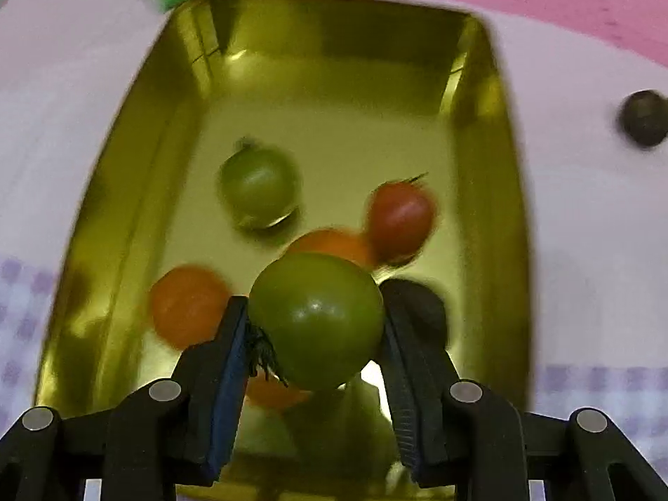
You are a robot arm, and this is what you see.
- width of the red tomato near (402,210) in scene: 0.03 meters
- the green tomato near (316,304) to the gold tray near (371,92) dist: 0.17 meters
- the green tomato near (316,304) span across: 0.03 meters
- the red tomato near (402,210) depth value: 0.18 meters
